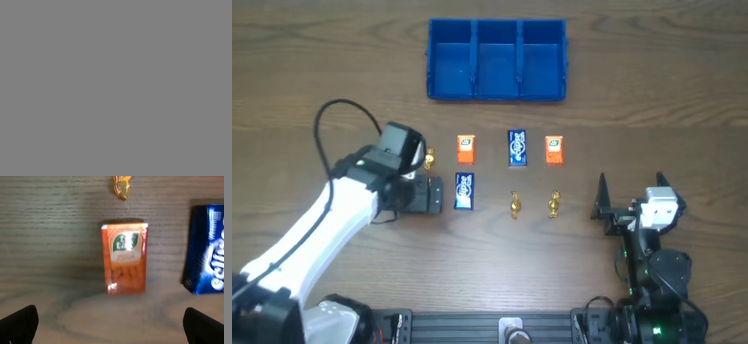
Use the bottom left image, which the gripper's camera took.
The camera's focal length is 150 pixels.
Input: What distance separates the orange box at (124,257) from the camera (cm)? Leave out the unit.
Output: 12.4
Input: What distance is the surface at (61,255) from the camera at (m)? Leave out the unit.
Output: 0.135
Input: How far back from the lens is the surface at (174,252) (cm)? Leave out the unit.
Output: 14.4
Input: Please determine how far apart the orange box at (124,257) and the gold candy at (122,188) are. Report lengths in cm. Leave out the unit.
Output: 5.6
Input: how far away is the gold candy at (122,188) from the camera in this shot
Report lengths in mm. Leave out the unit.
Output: 122
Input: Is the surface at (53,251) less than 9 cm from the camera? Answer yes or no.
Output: no
